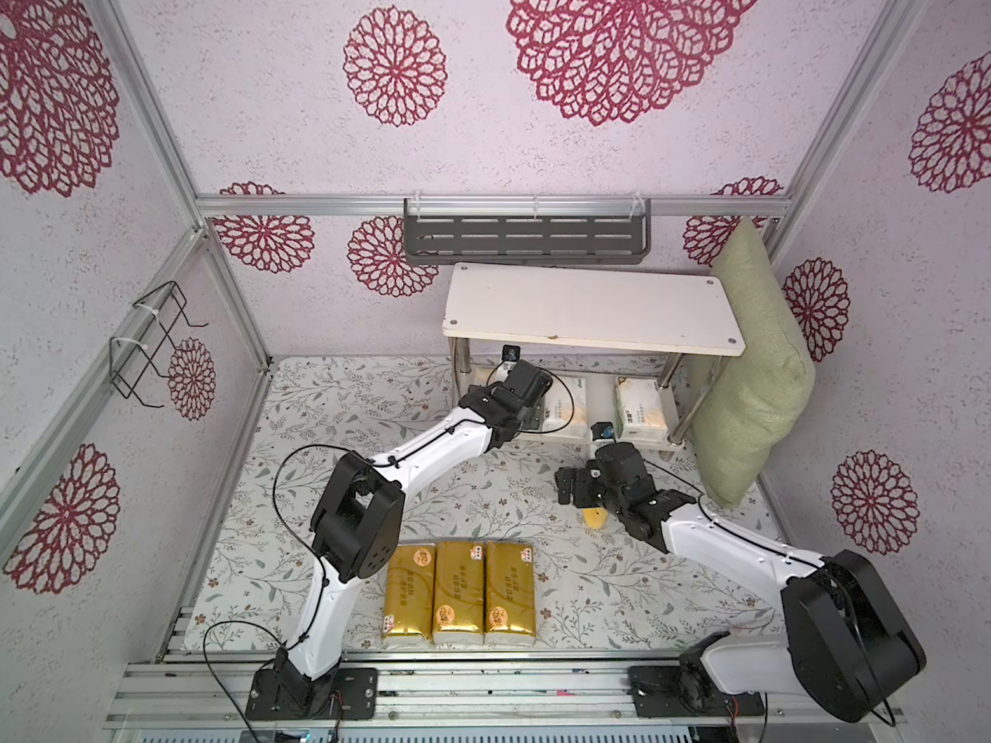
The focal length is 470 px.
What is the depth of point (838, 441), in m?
0.867
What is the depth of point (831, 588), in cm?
47.6
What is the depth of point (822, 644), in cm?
43.1
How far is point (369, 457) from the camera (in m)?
1.055
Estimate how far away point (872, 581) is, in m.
0.449
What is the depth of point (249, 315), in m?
1.164
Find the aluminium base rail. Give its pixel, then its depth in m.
(502, 680), 0.785 m
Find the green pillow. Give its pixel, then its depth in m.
(749, 399), 0.775 m
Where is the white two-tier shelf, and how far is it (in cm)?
(641, 311), 83.8 cm
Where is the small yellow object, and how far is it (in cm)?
(595, 518), 92.9 cm
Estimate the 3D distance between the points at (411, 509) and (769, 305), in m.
0.751
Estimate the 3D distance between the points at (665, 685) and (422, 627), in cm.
40.1
